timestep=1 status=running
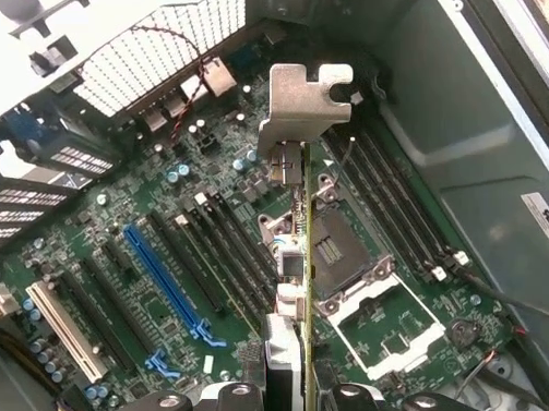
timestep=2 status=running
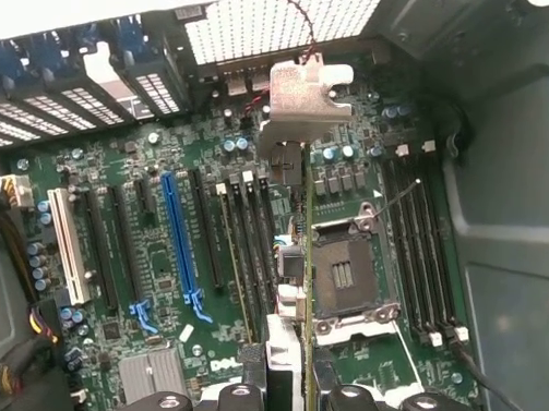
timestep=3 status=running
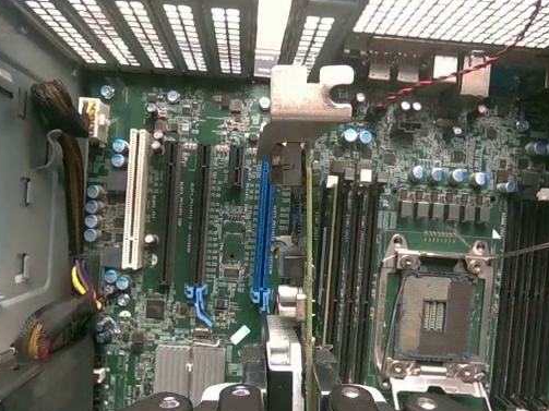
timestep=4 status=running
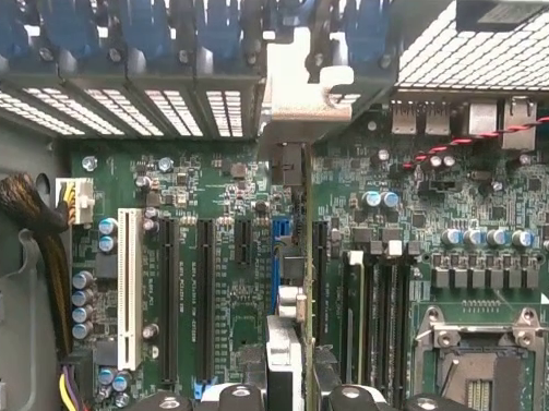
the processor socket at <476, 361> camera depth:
9.5 in
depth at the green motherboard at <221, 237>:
9.3 in
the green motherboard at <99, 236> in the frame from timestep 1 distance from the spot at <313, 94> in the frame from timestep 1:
9.9 in
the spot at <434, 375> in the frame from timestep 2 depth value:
13.1 in
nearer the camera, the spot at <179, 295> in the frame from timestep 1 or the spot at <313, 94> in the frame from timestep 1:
the spot at <313, 94> in the frame from timestep 1
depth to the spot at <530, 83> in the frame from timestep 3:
11.0 in
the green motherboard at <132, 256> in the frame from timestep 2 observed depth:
12.3 in
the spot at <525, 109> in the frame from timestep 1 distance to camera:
7.5 in
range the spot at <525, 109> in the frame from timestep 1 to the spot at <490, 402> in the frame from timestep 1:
10.8 in
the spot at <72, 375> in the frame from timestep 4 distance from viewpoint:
8.1 in
